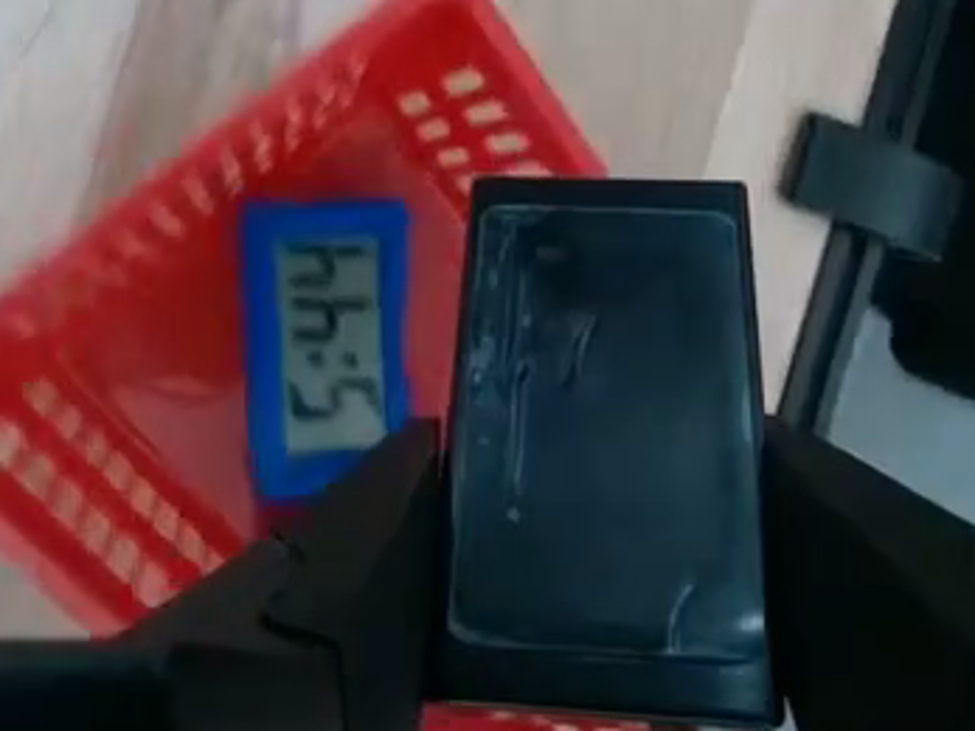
[request] What's the grasp width for the grey display (millimetres)?
[reply] My estimate is 19 mm.
[request] I'd like the real length of the grey display, please. In millimetres, please.
[reply] Looks like 41 mm.
[request] How far does the grey display lie from the point of view of this shot (millimetres)?
[reply] I'd estimate 179 mm.
